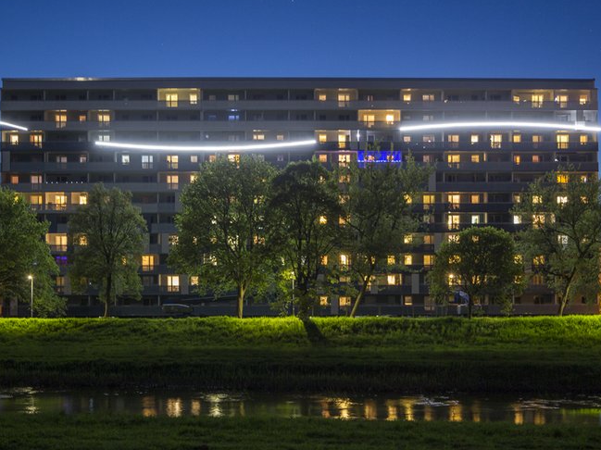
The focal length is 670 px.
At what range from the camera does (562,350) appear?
159ft

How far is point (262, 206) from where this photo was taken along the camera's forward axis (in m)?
64.8

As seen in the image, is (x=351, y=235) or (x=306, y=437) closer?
(x=306, y=437)

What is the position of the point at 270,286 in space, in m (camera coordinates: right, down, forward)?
(-3.10, 6.42, 69.41)

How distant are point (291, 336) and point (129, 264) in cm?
2861

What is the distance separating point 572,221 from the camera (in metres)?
68.9

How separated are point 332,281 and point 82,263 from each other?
28.7m

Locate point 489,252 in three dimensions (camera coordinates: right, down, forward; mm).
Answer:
(17631, 2550, 62323)

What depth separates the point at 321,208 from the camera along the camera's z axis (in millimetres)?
57451

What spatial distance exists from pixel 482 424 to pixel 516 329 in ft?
119

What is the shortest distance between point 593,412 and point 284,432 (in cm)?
1750

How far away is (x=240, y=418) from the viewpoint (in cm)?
2345

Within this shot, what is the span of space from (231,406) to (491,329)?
3128 centimetres

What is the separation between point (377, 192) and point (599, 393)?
2961 cm

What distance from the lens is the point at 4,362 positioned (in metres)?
43.3

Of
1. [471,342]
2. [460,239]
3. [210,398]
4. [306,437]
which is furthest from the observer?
[460,239]

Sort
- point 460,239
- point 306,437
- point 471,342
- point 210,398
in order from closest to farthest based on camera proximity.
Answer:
point 306,437
point 210,398
point 471,342
point 460,239

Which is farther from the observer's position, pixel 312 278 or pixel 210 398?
pixel 312 278

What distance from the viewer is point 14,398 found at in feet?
113

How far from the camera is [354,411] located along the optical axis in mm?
30724

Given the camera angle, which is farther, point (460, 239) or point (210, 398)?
point (460, 239)

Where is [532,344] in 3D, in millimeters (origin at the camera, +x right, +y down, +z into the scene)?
(18214, 9436, 52645)

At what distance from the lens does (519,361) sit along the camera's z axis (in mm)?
41772
